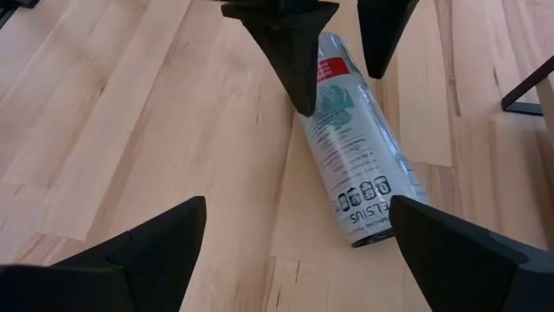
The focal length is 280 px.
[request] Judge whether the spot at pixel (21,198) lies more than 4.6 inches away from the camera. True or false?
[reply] true
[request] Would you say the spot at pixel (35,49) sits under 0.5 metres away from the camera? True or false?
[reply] true
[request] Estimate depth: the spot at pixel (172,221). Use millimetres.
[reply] I'd say 81 millimetres.
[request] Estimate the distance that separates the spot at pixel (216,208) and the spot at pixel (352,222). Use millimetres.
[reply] The distance is about 103 millimetres.
